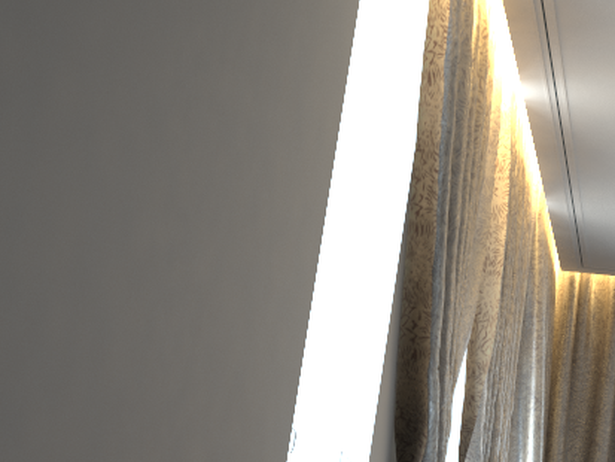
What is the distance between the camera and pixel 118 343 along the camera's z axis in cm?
315

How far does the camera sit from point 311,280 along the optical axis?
4.76 meters

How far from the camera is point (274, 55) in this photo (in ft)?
13.5

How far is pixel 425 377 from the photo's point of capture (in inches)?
248

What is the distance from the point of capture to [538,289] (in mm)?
10684

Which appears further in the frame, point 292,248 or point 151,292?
point 292,248

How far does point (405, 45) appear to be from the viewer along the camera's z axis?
6487 mm

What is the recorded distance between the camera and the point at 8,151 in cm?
258

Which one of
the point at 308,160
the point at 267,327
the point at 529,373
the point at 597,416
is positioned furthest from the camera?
the point at 597,416

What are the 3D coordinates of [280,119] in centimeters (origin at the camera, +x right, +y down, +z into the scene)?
(-8, -35, 424)

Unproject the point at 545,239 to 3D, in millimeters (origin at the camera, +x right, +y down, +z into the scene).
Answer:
(1998, 69, 11023)

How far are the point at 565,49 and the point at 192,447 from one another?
15.1 feet

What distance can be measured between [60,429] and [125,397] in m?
0.35

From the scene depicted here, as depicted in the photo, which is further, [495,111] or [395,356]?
[495,111]

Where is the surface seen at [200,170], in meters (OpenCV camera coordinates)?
(-0.29, -0.16, 3.59)

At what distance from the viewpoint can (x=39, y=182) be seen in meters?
2.71

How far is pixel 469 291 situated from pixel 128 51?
4.75 metres

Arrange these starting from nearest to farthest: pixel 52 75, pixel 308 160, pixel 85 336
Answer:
pixel 52 75, pixel 85 336, pixel 308 160

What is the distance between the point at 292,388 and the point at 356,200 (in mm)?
1848

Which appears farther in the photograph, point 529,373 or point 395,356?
point 529,373

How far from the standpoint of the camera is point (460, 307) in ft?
22.5

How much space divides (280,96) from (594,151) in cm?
534

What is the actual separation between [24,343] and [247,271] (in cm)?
141
